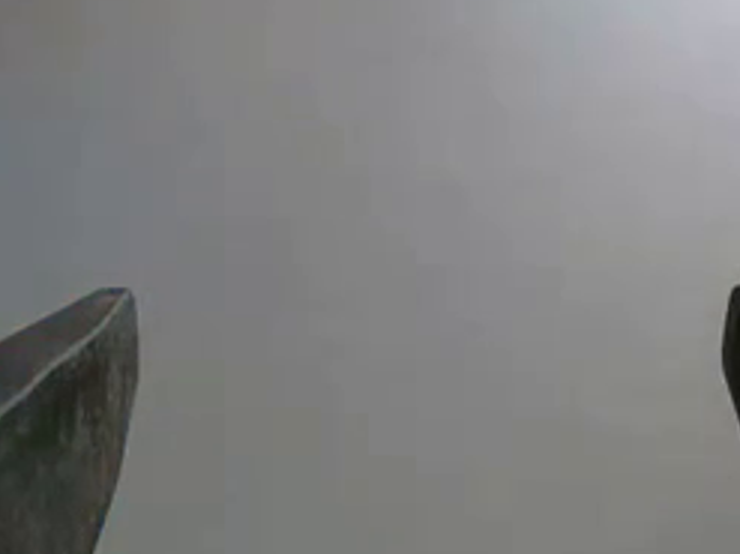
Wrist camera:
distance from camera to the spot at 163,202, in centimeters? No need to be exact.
33 centimeters
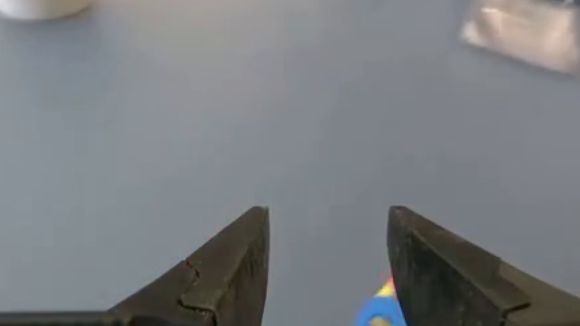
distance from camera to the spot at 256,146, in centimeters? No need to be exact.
33 centimeters
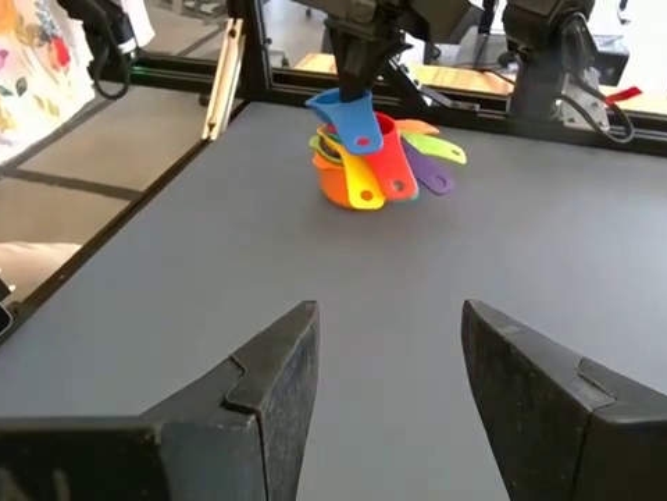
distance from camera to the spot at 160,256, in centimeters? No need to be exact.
41 centimeters
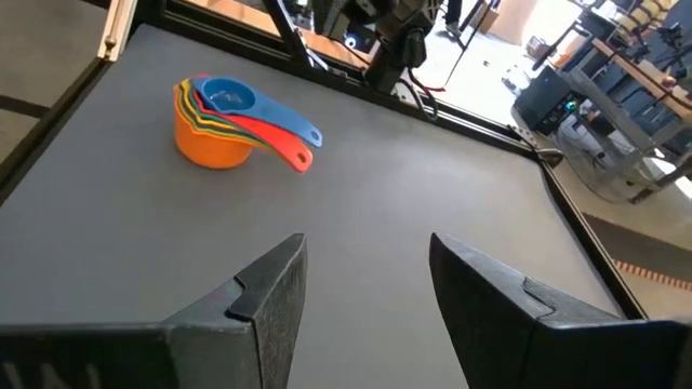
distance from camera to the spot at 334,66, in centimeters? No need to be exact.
60 centimeters
